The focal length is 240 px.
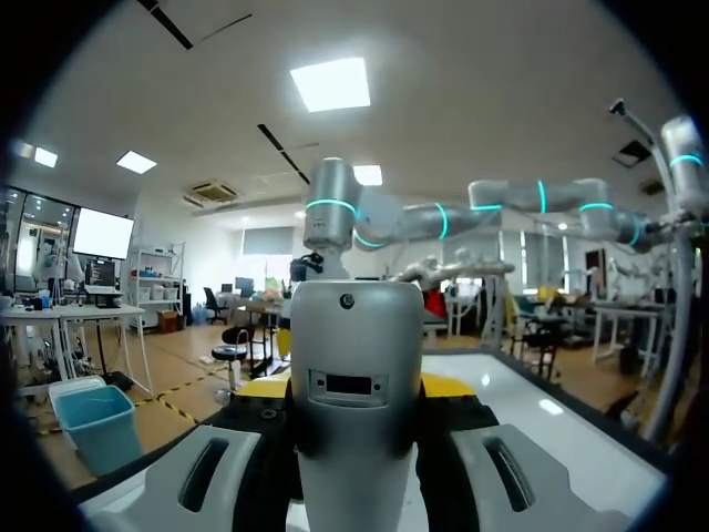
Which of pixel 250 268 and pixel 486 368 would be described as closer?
pixel 486 368

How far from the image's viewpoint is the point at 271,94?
5.041 ft

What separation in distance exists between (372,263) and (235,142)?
344.3cm

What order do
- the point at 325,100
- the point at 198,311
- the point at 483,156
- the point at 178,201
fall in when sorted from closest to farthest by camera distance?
the point at 325,100
the point at 483,156
the point at 178,201
the point at 198,311

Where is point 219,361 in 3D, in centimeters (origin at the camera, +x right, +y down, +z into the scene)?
(-170.6, 106.1, 234.6)

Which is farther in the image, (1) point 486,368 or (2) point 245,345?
(2) point 245,345

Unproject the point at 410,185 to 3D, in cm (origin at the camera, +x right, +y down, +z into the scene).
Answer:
(80.7, -143.3, 353.8)

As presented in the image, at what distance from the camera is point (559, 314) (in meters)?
1.700

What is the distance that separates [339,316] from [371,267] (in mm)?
4761

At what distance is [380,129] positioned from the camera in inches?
85.49

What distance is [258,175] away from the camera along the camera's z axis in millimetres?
3112

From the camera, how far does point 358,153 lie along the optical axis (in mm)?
2688

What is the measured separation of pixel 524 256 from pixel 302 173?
457.4 centimetres

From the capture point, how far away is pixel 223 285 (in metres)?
5.022

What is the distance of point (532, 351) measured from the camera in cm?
247.0

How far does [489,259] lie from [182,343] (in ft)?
13.677

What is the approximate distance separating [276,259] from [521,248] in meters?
5.464

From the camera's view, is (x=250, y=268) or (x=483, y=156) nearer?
(x=483, y=156)

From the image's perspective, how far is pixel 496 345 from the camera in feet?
6.564

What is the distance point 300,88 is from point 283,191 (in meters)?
2.503

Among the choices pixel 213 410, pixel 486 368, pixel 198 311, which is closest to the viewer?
pixel 486 368

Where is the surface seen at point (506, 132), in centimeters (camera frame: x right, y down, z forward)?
(161.0, -156.4, 185.6)

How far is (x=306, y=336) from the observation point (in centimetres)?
7.7
